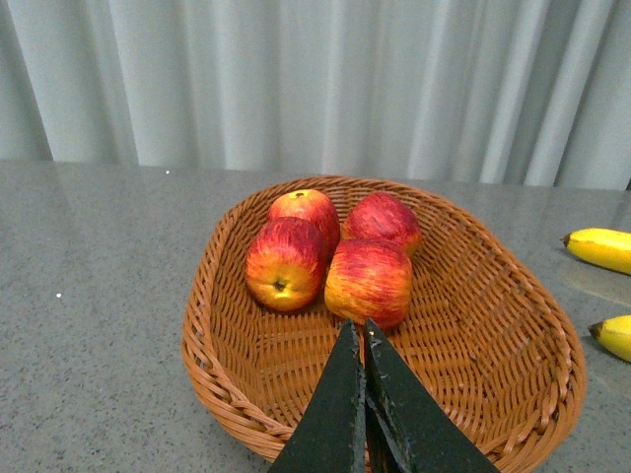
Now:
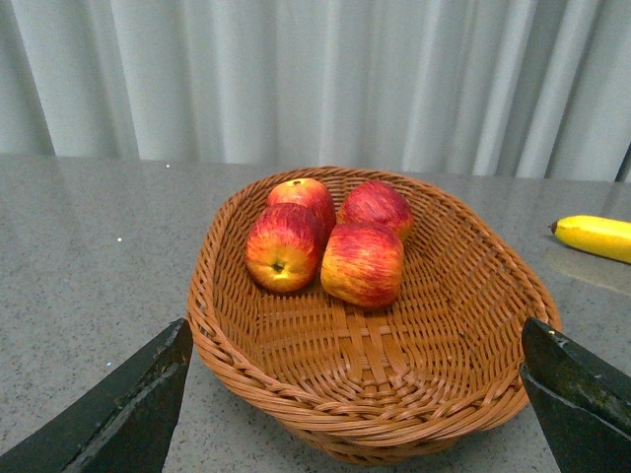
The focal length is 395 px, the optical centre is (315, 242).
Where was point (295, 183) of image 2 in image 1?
[297, 195]
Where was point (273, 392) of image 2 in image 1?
[274, 436]
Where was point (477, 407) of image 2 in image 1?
[498, 455]
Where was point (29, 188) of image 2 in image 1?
[25, 195]
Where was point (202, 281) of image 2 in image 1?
[199, 303]
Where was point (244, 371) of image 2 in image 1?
[242, 410]
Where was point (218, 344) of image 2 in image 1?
[215, 377]
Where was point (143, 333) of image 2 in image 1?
[137, 355]
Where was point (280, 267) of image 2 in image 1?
[282, 285]
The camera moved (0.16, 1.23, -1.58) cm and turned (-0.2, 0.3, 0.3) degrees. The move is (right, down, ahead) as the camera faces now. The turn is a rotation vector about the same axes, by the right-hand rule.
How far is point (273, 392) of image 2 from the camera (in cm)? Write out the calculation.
Match in image 1: (274, 436)
Lens distortion: small
With the camera's turn undone = (274, 436) rotated by (0.2, -0.3, -0.3) degrees = (273, 435)
Disparity in y = 435 - 392 = 43 px
Pixels from centre = 435 - 242 = 193 px
Depth = (focal length * move down - pixels from centre * move ahead) / disparity = (395 * 1.23 - 193 * (-1.58)) / 43 = (485.85 - (-304.94)) / 43 = 790.79 / 43 = 18.4 cm
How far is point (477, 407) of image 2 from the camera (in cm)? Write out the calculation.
Match in image 1: (498, 455)
Lens distortion: small
With the camera's turn undone = (498, 455) rotated by (0.2, -0.3, -0.3) degrees = (496, 452)
Disparity in y = 452 - 407 = 45 px
Pixels from centre = 452 - 242 = 210 px
Depth = (focal length * move down - pixels from centre * move ahead) / disparity = (395 * 1.23 - 210 * (-1.58)) / 45 = (485.85 - (-331.8)) / 45 = 817.65 / 45 = 18.2 cm
